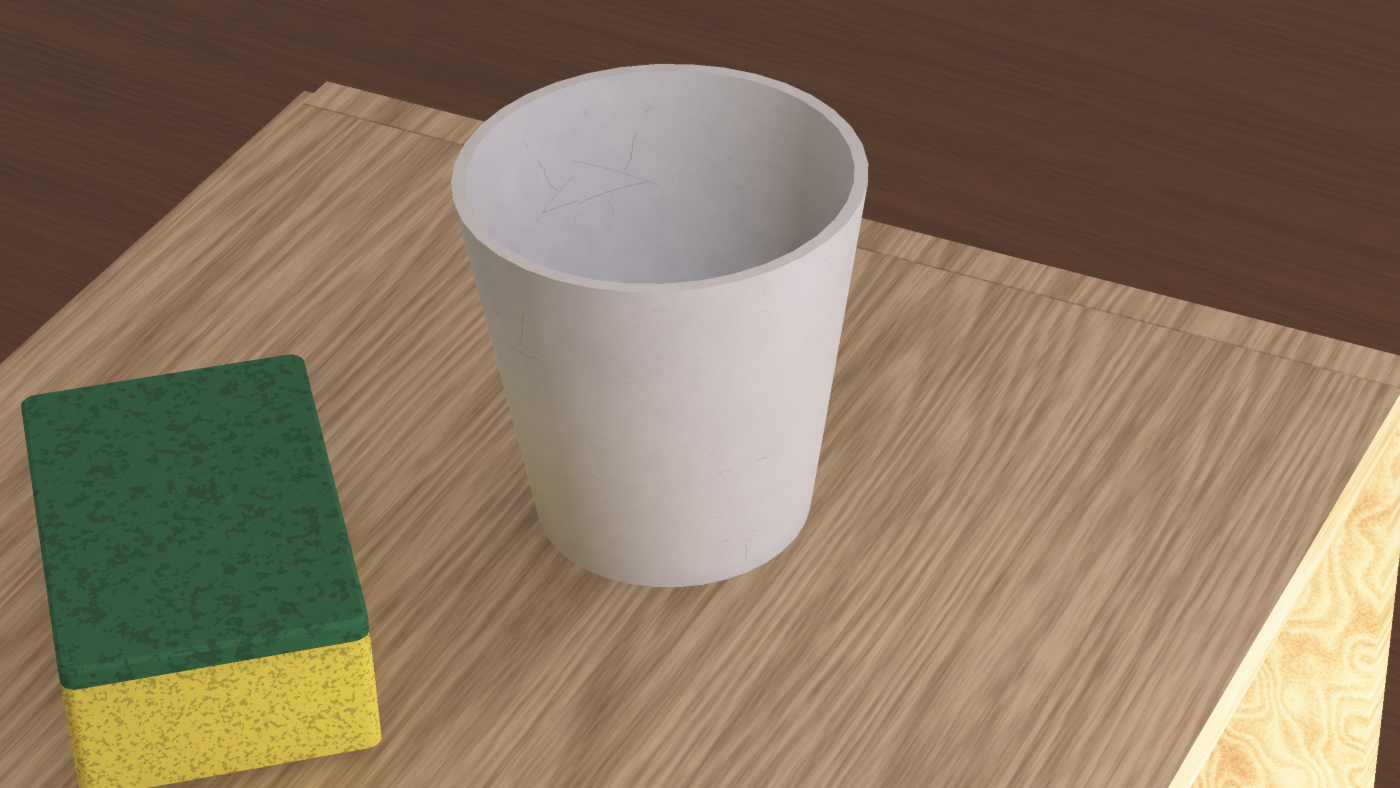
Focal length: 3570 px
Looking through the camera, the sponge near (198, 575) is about 75.2cm away.
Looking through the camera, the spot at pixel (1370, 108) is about 215.1cm away.
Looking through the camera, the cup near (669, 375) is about 75.5cm away.
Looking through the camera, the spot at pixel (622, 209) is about 82.2cm away.
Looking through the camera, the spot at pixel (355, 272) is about 90.6cm away.
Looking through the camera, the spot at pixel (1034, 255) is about 203.6cm away.
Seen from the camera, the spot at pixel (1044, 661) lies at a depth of 77.8cm.
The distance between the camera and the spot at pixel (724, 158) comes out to 81.5cm.
